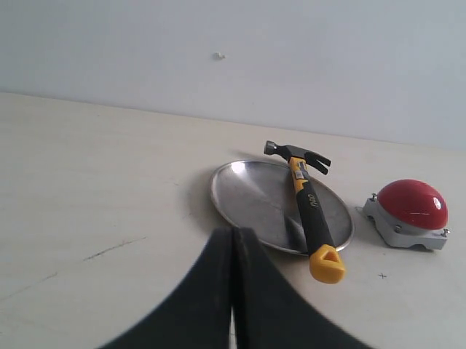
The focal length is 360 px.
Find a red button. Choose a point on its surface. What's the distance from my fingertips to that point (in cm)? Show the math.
Where the fingertips would meet: at (236, 253), depth ≈ 12.0 cm
Red button: at (410, 200), depth ≈ 48.4 cm
Forward = object depth − fingertip depth = 48.4 − 12.0 = 36.4 cm
Right of the fingertips ≈ 23.7 cm
Down from the fingertips ≈ 2.4 cm
Straight-line distance = √(forward² + right² + down²) = √(36.4² + 23.7² + 2.4²) = 43.5 cm
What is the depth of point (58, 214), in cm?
39.6
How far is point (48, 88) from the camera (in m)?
0.626
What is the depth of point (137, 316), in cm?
31.2
